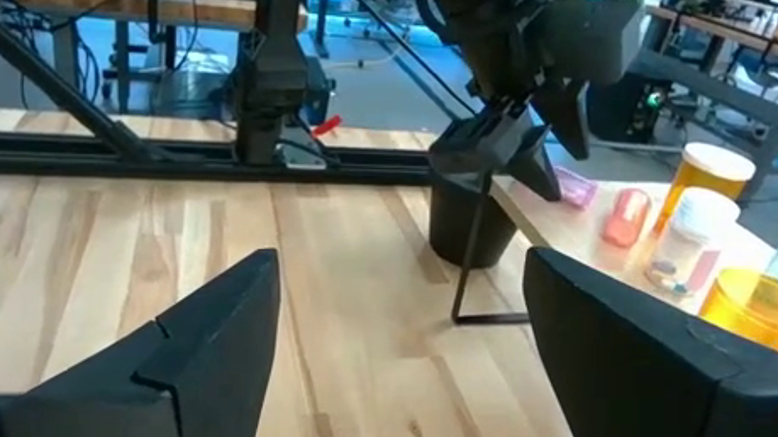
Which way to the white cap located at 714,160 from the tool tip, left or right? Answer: right
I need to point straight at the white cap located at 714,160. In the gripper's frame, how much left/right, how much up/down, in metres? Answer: right: 0.231 and down: 0.061
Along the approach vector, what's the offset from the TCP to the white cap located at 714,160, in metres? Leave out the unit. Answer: 0.262
